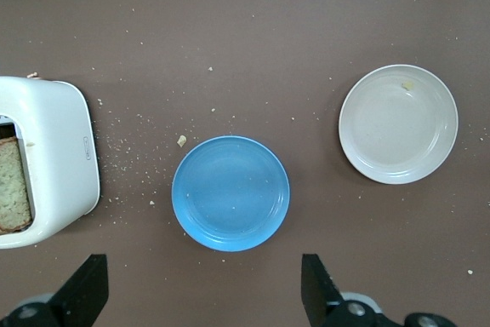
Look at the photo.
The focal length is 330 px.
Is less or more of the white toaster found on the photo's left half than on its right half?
more
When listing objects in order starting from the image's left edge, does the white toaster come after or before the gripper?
before
